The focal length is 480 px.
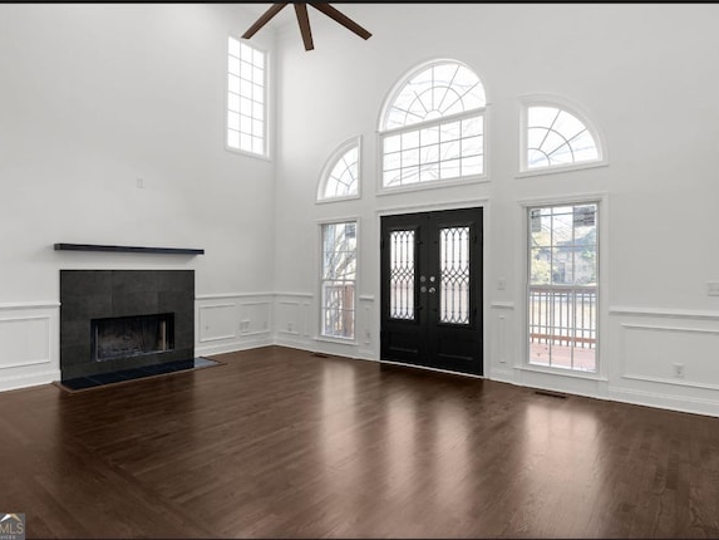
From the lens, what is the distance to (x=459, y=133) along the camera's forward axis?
5.93m

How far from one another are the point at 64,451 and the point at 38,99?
3.92m

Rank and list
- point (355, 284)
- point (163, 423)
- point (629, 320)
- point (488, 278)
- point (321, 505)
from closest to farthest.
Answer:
point (321, 505)
point (163, 423)
point (629, 320)
point (488, 278)
point (355, 284)

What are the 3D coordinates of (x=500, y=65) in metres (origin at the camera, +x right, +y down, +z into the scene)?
(1.61, -2.35, 5.54)

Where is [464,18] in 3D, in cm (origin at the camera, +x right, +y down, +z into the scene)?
(127, -303, 579)

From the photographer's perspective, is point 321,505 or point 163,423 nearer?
point 321,505

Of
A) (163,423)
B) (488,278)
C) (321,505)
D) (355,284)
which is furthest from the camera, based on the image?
(355,284)

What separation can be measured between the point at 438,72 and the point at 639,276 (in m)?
3.44

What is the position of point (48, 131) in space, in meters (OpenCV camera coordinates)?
(-3.46, -1.54, 5.20)

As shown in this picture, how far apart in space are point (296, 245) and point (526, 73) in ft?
13.1

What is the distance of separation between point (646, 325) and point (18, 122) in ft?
22.0

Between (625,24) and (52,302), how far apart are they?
662cm

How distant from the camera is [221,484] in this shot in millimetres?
2829

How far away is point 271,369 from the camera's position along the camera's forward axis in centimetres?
590

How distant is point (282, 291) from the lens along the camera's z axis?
7691mm

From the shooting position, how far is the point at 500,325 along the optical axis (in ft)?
18.0

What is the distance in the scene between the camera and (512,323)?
540 cm

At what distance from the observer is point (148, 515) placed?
8.13 feet

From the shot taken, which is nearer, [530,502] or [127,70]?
[530,502]

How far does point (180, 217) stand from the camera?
255 inches

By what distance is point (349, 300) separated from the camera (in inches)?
274

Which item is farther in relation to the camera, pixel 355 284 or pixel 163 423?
pixel 355 284

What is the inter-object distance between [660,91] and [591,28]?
98 cm
